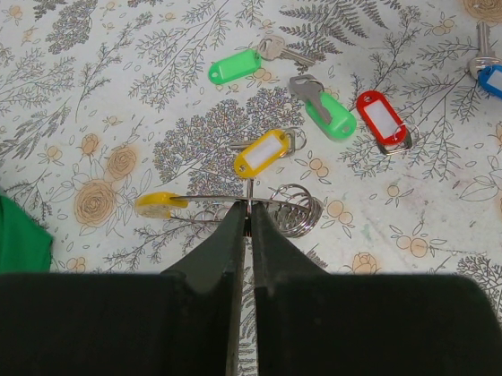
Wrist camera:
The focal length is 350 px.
I'm wondering whether the red-tagged key at 376,111 is less wide than 40 mm. Answer: Yes.
Would you say the yellow tag at 272,145 is wider than 40 mm? Answer: No.
How far from the red-tagged key at 376,111 is the blue-tagged key at 497,80? (Unit: mm) No need to be exact. Answer: 91
wondering how long the red-tagged key at 376,111 is
(Unit: mm) No need to be exact. Answer: 49
Figure out the length of the yellow tag at 272,145. (Unit: mm) No need to be exact. Answer: 49
